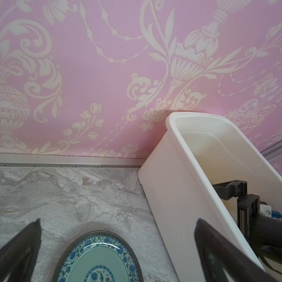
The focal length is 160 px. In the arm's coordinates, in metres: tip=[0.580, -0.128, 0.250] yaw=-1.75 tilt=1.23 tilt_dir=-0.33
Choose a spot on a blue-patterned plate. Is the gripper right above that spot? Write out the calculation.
Blue-patterned plate: pixel (99, 261)
Where the gripper would land: (62, 269)
Offset right in the image ≈ 0.062 m
Offset up in the image ≈ 0.012 m
Image right, in the arm's axes = (cos(yaw), sin(yaw)) = (cos(-1.75), sin(-1.75)) = (-0.178, -0.984)
Image up, in the arm's axes = (-sin(yaw), cos(yaw)) = (0.984, -0.178)
Move = offset right * image right + offset up * image up = 0.062 * (-0.178, -0.984) + 0.012 * (0.984, -0.178) = (0.001, -0.063) m
Target = tip + move = (0.580, -0.128) + (0.001, -0.063) = (0.581, -0.191) m
Distance to move = sqrt(0.001^2 + (-0.063)^2) = 0.063 m
Lined up (within 0.02 m)? 0.063 >= 0.02, so no
